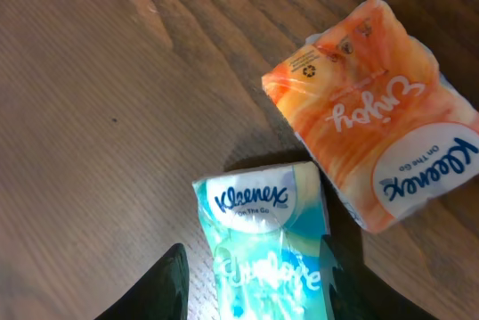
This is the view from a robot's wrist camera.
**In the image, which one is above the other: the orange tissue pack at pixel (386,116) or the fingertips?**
The orange tissue pack at pixel (386,116)

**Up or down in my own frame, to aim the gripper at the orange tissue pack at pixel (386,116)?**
Up

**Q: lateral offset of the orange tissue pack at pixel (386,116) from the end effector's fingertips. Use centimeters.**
4.8 centimeters to the right

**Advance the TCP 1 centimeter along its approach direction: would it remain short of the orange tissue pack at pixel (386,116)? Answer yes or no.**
Yes

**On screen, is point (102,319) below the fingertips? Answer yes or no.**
Yes

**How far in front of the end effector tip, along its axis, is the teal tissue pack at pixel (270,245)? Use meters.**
0.017 meters

